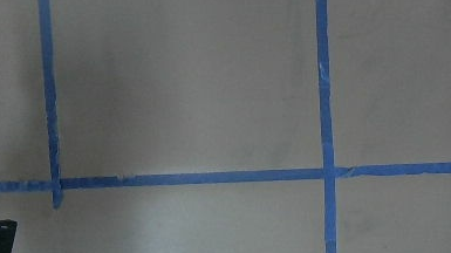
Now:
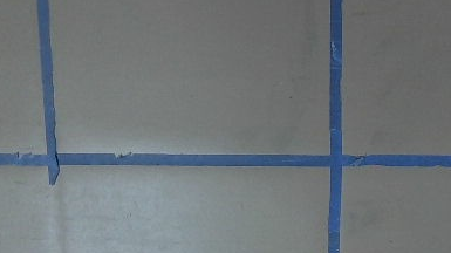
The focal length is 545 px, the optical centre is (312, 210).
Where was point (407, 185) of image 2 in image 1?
[396, 193]
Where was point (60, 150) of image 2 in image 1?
[63, 175]
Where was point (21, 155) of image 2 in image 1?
[26, 181]
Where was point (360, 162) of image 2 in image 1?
[352, 173]
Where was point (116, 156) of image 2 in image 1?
[118, 178]
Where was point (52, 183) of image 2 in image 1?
[55, 207]
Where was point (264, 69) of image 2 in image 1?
[257, 90]
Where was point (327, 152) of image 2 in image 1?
[320, 165]
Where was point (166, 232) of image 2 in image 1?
[169, 249]
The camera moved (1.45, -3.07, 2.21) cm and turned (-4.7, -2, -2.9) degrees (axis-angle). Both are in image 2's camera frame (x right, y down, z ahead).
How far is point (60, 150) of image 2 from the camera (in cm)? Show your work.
Match in image 1: (63, 175)
Lens distortion: small
Without the rotation = (63, 175) rotated by (4.7, 2, 2.9) degrees = (87, 119)
Shift in y = 119 - 150 = -31 px
Pixels from centre = 119 - 210 = -91 px
Depth = (focal length * move down - pixels from centre * move ahead) / shift = (545 * (-3.07) - (-91) * 2.21) / (-31) = (-1673.15 - (-201.11)) / (-31) = -1472.04 / (-31) = 47.5 cm
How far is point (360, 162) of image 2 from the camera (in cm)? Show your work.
Match in image 1: (352, 173)
Lens distortion: small
Without the rotation = (352, 173) rotated by (4.7, 2, 2.9) degrees = (375, 130)
Shift in y = 130 - 162 = -32 px
Pixels from centre = 130 - 210 = -80 px
Depth = (focal length * move down - pixels from centre * move ahead) / shift = (545 * (-3.07) - (-80) * 2.21) / (-32) = (-1673.15 - (-176.8)) / (-32) = -1496.35 / (-32) = 46.8 cm
